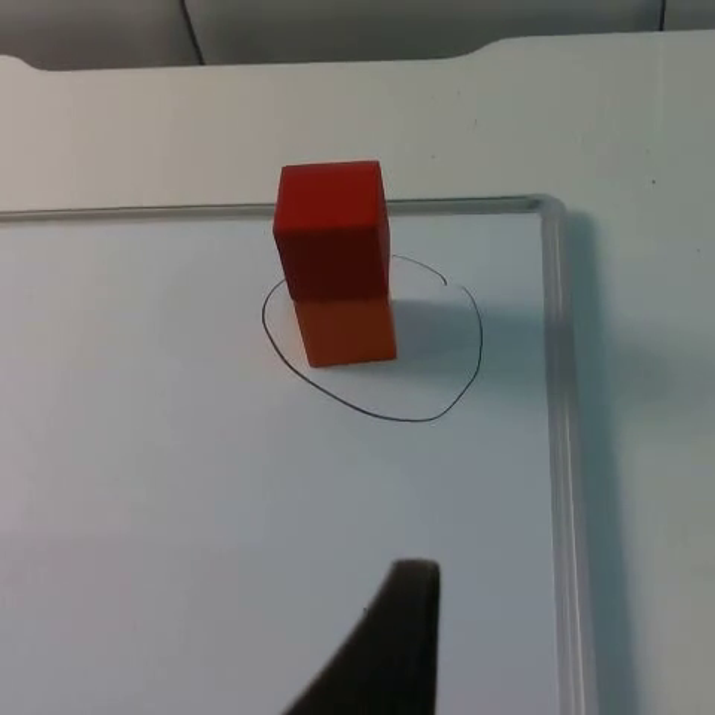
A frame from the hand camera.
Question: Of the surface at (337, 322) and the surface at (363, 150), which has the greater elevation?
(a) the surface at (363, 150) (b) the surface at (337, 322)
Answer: b

